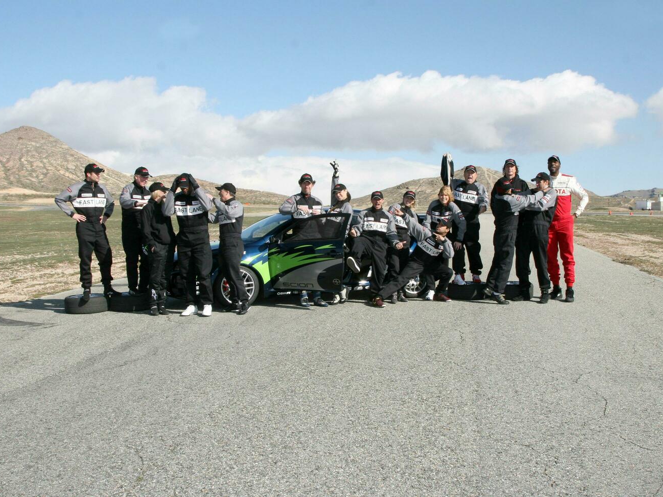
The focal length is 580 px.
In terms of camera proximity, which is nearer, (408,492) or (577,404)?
(408,492)

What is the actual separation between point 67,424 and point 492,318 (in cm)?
526

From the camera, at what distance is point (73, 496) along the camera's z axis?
10.1ft

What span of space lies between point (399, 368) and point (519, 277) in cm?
443

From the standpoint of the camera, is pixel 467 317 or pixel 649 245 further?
pixel 649 245

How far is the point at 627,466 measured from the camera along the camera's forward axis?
3353mm

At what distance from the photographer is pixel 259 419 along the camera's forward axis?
13.4 ft

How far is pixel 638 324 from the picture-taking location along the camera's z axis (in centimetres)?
708

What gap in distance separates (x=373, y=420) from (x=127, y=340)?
3640mm

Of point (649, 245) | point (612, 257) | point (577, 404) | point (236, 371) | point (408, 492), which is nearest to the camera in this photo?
point (408, 492)

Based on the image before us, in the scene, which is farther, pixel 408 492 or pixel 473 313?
pixel 473 313

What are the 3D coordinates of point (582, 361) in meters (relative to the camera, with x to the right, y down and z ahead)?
(2.39, 1.08, 5.49)

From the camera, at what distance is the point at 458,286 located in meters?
9.01

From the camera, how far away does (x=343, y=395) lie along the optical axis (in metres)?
4.55

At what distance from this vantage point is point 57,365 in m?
5.56

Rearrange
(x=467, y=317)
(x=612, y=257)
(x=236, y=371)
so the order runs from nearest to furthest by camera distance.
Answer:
(x=236, y=371) → (x=467, y=317) → (x=612, y=257)

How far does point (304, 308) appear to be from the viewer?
844cm

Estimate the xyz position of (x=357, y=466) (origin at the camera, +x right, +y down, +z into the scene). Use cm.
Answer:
(15, 127, 335)

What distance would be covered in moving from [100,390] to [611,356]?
476 centimetres

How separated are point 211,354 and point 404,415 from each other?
96.1 inches

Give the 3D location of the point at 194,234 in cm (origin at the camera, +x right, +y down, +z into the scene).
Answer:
(-190, -20, 801)

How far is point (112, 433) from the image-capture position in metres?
3.89

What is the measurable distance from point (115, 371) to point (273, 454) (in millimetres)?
2416
